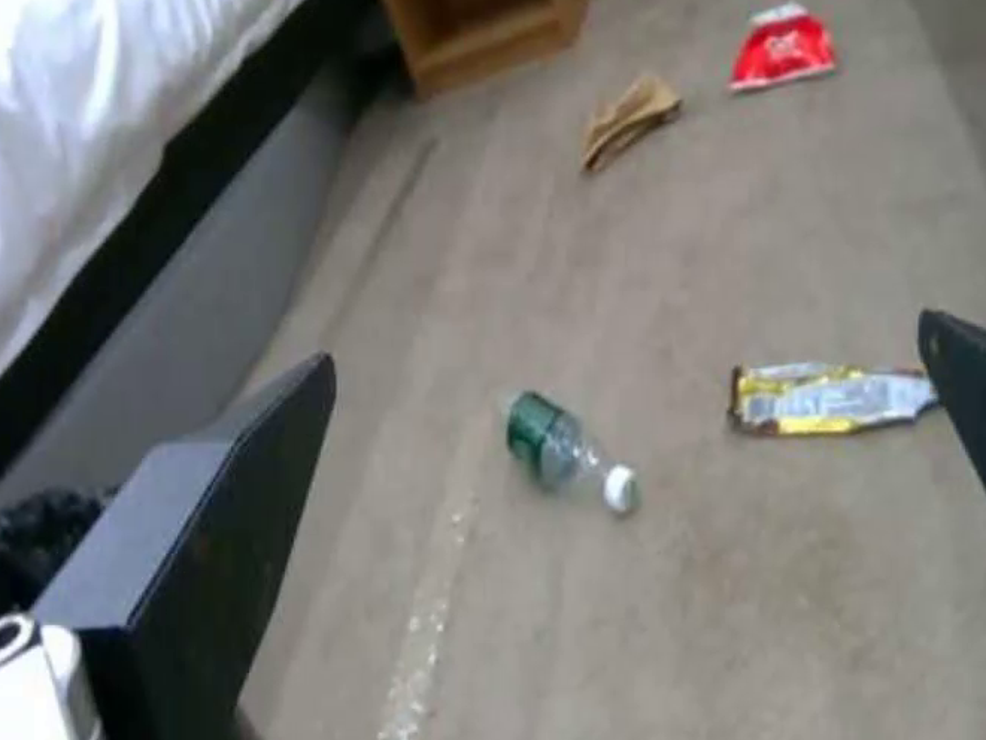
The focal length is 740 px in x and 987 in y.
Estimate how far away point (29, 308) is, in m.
0.841
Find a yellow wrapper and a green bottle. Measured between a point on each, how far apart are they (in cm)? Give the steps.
Yellow wrapper: at (825, 400), depth ≈ 71.9 cm
Green bottle: at (557, 449), depth ≈ 75.6 cm
Difference in the image plane ≈ 26.7 cm
Depth difference = 75.6 − 71.9 = 3.7 cm
Total distance = √(difference in the image plane² + depth difference²) = √(26.7² + 3.7²) = 27.0 cm
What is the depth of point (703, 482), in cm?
71.6
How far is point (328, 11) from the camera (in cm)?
163.8
